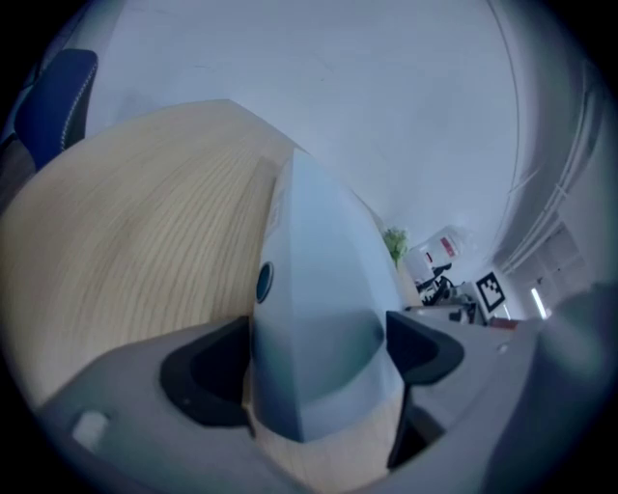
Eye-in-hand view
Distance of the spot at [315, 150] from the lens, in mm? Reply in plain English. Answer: From the viewpoint of this photo, the spot at [315, 150] is 529 mm away.
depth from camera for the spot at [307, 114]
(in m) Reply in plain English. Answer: The distance between the lens and the spot at [307, 114] is 0.424 m.
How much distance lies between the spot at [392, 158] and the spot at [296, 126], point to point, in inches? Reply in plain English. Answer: The spot at [392, 158] and the spot at [296, 126] sit about 16.8 in from each other.
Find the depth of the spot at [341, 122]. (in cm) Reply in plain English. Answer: From where the picture was taken, the spot at [341, 122] is about 44.4 cm away.
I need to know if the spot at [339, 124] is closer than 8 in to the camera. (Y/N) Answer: N
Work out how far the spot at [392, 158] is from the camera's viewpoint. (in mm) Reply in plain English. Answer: The spot at [392, 158] has a depth from the camera of 546 mm.
